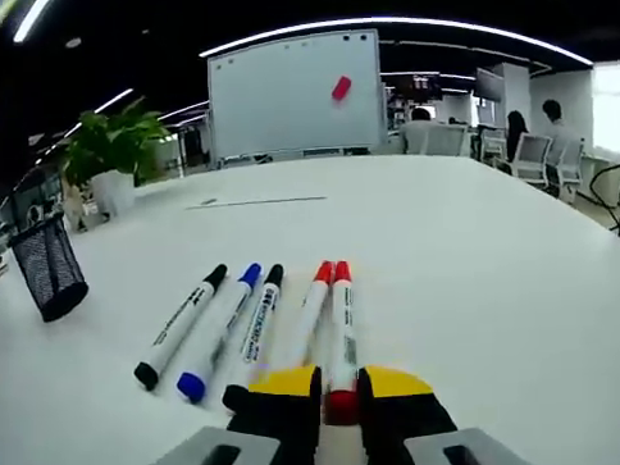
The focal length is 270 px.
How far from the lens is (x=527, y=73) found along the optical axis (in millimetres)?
3282

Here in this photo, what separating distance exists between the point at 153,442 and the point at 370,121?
4.504 ft

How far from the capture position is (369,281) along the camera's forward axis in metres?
0.204

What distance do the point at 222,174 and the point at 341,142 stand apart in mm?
633

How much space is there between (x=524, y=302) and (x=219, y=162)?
1533mm

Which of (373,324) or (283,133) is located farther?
(283,133)

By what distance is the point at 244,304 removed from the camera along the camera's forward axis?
0.186 m

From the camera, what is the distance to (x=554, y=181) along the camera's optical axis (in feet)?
7.556

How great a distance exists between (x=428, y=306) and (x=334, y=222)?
193 millimetres

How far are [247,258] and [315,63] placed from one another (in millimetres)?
1263

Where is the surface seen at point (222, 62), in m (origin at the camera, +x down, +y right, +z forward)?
(-0.960, -0.508, 1.245)

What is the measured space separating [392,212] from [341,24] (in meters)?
4.512

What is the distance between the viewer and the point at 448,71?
412.0cm

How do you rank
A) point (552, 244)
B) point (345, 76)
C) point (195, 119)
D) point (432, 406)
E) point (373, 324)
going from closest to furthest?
point (432, 406) → point (373, 324) → point (552, 244) → point (345, 76) → point (195, 119)

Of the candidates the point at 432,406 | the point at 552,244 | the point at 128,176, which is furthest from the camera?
the point at 128,176

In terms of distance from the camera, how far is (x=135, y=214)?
60.2 cm

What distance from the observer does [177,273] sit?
0.850 ft

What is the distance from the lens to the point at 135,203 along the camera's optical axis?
2.515 ft

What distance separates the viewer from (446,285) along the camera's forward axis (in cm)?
18.2

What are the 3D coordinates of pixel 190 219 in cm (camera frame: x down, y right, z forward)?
(-2.4, -21.4, 44.9)

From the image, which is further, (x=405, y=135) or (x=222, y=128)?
(x=405, y=135)

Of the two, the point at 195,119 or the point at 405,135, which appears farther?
the point at 195,119

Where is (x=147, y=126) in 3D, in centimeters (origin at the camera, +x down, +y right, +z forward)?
(-32.4, -49.5, 66.6)
